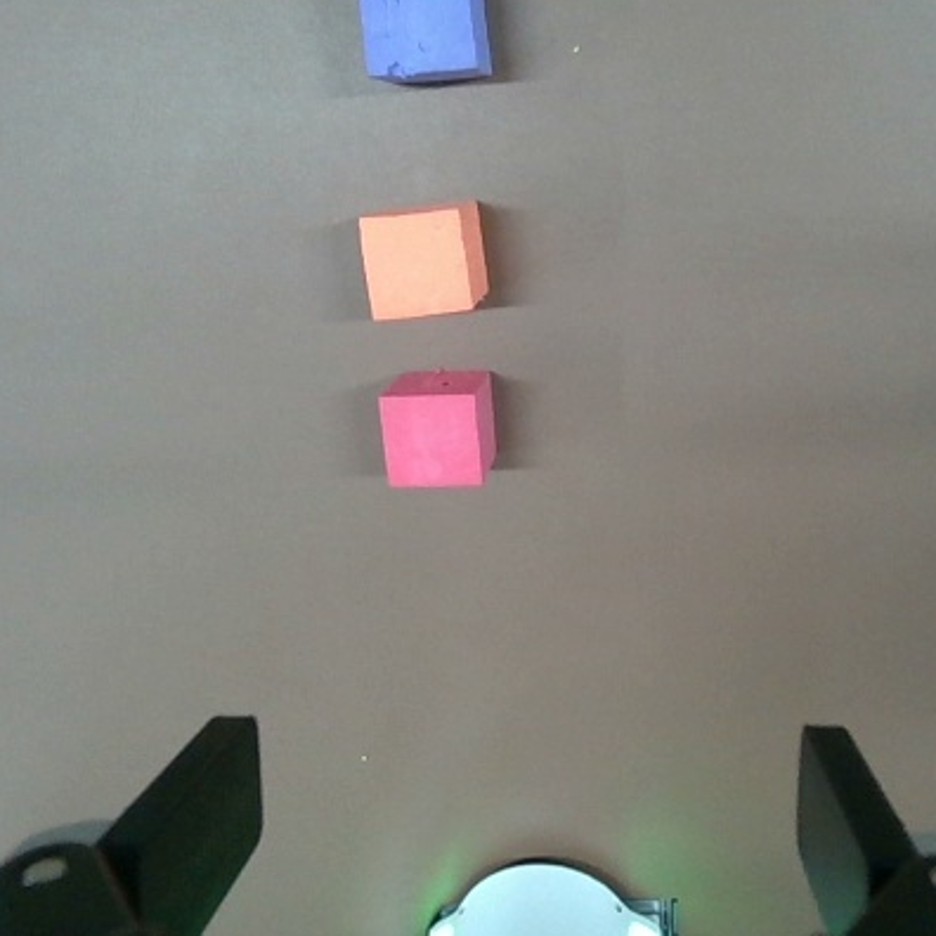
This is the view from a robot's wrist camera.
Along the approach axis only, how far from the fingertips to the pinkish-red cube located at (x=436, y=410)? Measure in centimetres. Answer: around 39.7 cm
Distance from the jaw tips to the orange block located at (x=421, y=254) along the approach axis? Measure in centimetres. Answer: around 37.4 cm
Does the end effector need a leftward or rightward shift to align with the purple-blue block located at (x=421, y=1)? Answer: left
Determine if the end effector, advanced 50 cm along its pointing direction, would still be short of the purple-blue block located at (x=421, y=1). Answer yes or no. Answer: no
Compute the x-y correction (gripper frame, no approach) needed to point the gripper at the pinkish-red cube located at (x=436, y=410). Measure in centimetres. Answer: 8.3 cm to the left / 4.0 cm up
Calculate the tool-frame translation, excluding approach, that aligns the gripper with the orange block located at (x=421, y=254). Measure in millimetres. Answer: 86 mm to the left / 131 mm up
